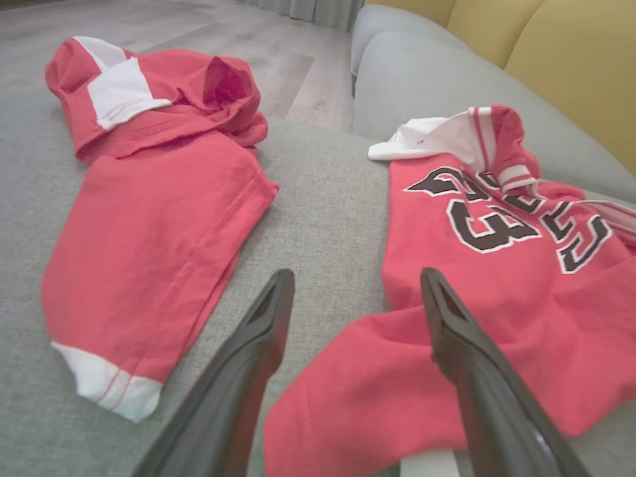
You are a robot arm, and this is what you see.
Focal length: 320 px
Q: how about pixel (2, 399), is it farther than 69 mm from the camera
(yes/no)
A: yes
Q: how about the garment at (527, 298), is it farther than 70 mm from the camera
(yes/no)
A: yes
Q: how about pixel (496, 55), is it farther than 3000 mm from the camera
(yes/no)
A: no
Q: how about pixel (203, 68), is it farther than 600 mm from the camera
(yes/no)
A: no
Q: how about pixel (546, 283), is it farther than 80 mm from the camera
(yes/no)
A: yes
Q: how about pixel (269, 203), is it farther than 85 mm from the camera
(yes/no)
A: yes
